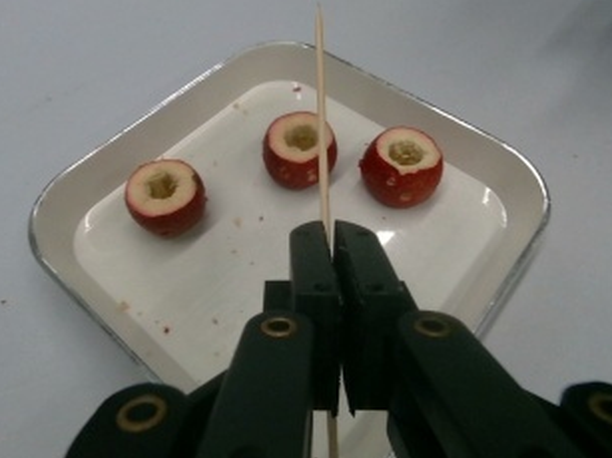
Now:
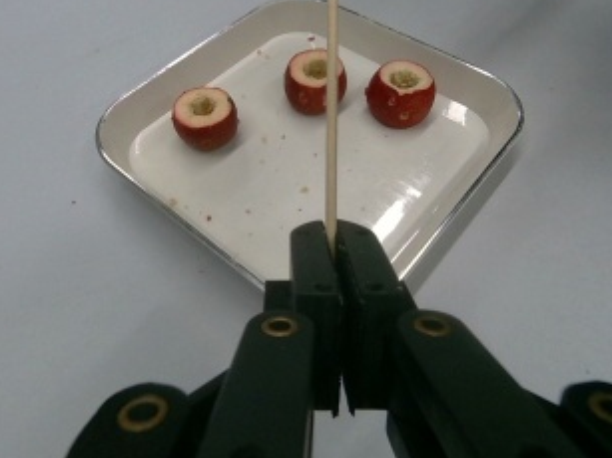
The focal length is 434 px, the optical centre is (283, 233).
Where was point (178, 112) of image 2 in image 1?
[131, 194]
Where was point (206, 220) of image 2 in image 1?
[163, 332]
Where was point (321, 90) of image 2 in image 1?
[307, 165]
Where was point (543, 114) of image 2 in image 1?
[568, 188]
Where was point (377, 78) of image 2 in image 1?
[374, 150]
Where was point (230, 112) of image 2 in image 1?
[195, 193]
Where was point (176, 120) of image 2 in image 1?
[129, 204]
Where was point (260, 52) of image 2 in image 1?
[236, 106]
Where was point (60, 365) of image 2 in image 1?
out of view
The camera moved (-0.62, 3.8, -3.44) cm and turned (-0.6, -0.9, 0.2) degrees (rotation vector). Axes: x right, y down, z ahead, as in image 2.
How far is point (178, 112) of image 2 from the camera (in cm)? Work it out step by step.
Same point in image 1: (131, 194)
Lens distortion: small
Without the rotation = (131, 194) rotated by (0.6, 0.9, -0.2) degrees = (138, 190)
Disparity in y = 190 - 112 = 78 px
Pixels from centre = 190 - 233 = -43 px
Depth = (focal length × move down - pixels from centre × move ahead) / disparity = (434 × 3.8 - (-43) × (-3.44)) / 78 = (1649.2 - 147.92) / 78 = 1501.28 / 78 = 19.2 cm
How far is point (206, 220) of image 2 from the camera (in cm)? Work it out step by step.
Same point in image 1: (163, 332)
Lens distortion: small
Without the rotation = (163, 332) rotated by (0.6, 0.9, -0.2) degrees = (171, 327)
Disparity in y = 327 - 220 = 107 px
Pixels from centre = 327 - 233 = 94 px
Depth = (focal length × move down - pixels from centre × move ahead) / disparity = (434 × 3.8 - 94 × (-3.44)) / 107 = (1649.2 - (-323.36)) / 107 = 1972.56 / 107 = 18.4 cm
